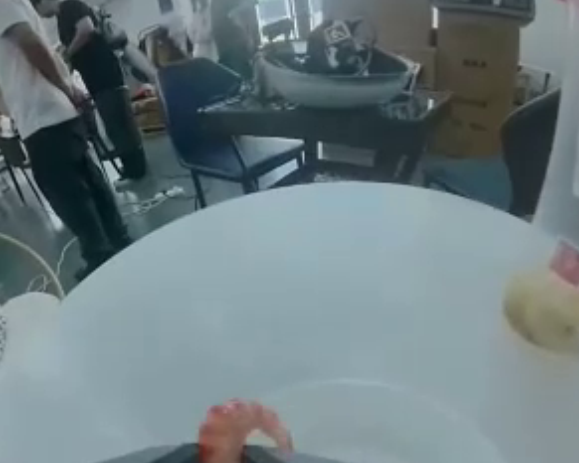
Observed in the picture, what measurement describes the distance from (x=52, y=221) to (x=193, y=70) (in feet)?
5.95

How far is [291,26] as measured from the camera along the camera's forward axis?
82.3 centimetres

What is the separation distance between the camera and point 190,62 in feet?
3.98

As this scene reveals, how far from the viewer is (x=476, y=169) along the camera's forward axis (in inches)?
39.50

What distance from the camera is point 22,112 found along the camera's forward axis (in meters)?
0.87

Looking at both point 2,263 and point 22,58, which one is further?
point 2,263

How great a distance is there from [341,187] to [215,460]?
0.30m

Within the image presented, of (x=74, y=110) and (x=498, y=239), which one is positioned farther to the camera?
(x=74, y=110)

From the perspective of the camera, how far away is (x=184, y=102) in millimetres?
1157

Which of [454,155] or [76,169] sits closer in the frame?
[76,169]

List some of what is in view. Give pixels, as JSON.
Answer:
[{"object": "white plate", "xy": [442, 432]}]

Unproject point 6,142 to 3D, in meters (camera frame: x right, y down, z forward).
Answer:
(-2.516, -0.998, 2.058)

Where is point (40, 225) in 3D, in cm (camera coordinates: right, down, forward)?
(-203.3, -14.9, 199.3)

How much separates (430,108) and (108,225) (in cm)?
143.2

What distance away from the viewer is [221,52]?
2717mm

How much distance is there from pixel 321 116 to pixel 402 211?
434mm

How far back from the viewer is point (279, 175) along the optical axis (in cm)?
117.8

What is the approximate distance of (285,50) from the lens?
31.14 inches
